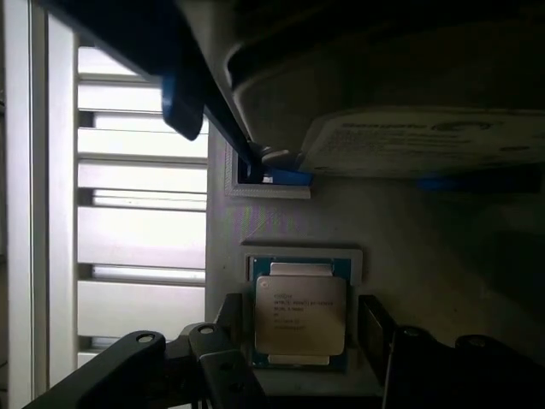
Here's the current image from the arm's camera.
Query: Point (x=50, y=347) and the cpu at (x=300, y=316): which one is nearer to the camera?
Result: Pretty sure it's the cpu at (x=300, y=316).
